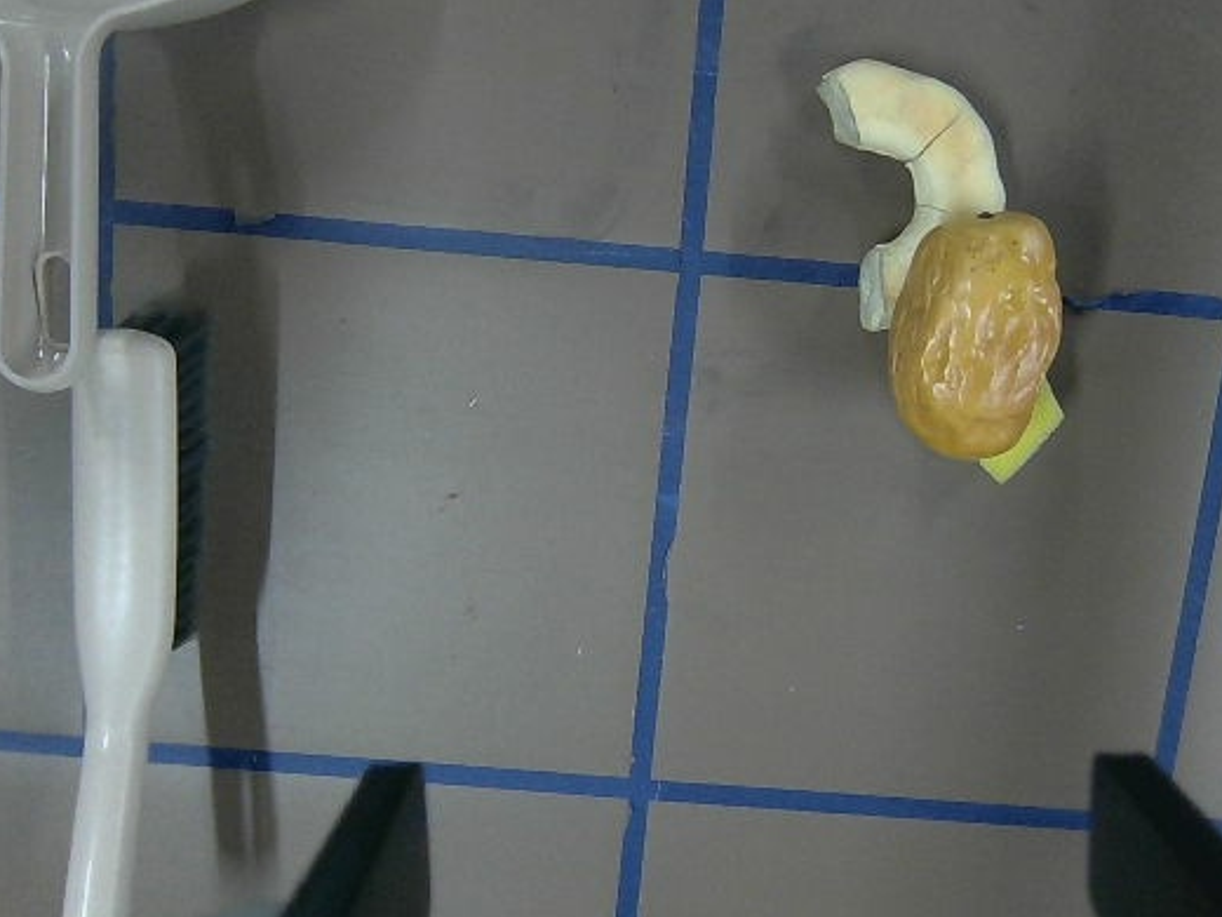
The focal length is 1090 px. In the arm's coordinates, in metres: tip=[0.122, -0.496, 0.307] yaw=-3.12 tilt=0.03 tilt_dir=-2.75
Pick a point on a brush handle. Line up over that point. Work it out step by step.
Brush handle: pixel (123, 403)
Where the gripper would land: (690, 462)
Offset right in the image ≈ -0.209 m
Offset up in the image ≈ 0.038 m
Image right, in the arm's axes = (cos(yaw), sin(yaw)) = (cos(-3.12), sin(-3.12)) = (-1.000, -0.022)
Image up, in the arm's axes = (-sin(yaw), cos(yaw)) = (0.022, -1.000)
Move = offset right × image right + offset up × image up = -0.209 × (-1.000, -0.022) + 0.038 × (0.022, -1.000) = (0.210, -0.033) m
Goal = tip + move = (0.122, -0.496) + (0.210, -0.033) = (0.332, -0.529) m
Distance to move = √(0.210² + (-0.033)²) = 0.213 m
Already lined up (within 0.02 m)? 0.213 ≥ 0.02, so no
